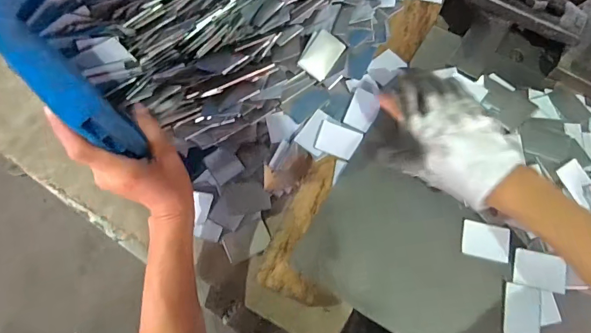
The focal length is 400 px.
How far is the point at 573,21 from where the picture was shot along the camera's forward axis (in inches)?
16.97

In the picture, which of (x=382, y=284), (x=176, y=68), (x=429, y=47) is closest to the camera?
(x=382, y=284)

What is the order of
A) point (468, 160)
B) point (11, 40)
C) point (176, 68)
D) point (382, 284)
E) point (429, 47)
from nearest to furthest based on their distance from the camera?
point (11, 40)
point (468, 160)
point (382, 284)
point (176, 68)
point (429, 47)

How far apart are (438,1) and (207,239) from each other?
1.361 ft

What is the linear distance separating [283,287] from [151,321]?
0.12m

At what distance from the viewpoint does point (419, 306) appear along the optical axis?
38.0cm

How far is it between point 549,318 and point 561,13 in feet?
1.13

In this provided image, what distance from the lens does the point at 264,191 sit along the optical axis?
0.47 m

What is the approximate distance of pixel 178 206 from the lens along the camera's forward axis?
0.39 meters

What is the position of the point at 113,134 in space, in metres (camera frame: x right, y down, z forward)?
(-0.152, -0.028, 0.355)

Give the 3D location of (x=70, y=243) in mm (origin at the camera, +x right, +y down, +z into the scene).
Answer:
(-590, 201, 1147)

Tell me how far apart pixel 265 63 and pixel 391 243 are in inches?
9.56

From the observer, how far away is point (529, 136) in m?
0.42

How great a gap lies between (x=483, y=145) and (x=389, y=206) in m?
0.12

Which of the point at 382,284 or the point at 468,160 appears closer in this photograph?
the point at 468,160

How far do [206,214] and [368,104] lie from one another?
0.22 meters

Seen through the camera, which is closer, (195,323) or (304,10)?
(195,323)

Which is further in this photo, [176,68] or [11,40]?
[176,68]

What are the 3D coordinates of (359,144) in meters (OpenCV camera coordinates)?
(0.072, -0.024, 0.435)

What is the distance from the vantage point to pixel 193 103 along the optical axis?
43.4 centimetres

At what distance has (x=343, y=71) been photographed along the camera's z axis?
0.45 m

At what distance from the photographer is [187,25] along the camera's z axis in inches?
17.84

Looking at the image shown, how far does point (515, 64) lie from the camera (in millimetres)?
464
